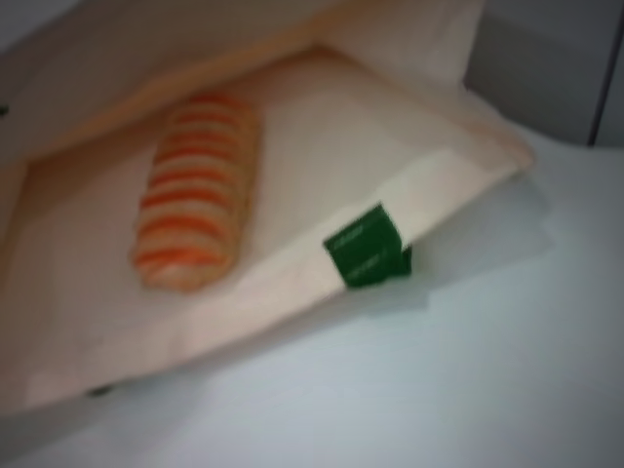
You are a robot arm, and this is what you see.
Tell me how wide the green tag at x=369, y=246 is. 1.5 inches
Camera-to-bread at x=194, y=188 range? 13.5 inches
